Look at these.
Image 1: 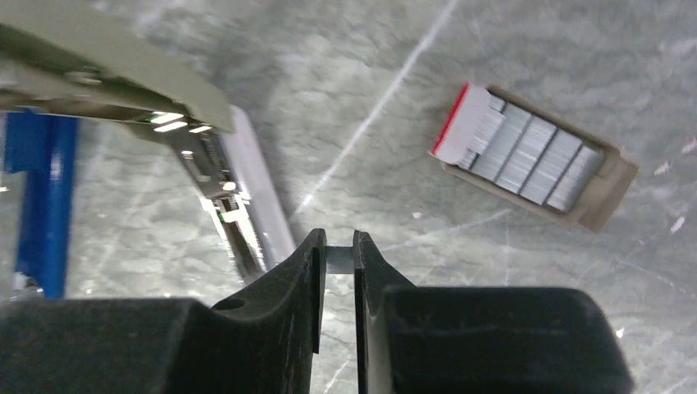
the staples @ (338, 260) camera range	5.7 inches.
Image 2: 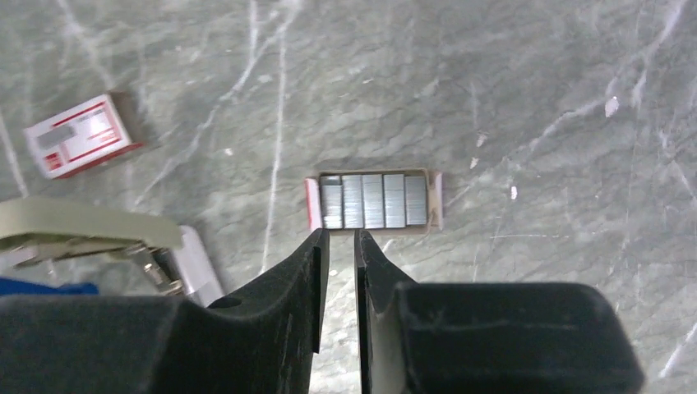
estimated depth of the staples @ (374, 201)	9.0 inches.
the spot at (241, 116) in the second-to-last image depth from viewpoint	6.6 inches.
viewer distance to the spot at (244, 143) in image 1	6.5 inches.
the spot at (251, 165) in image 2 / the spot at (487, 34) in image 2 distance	6.7 inches.
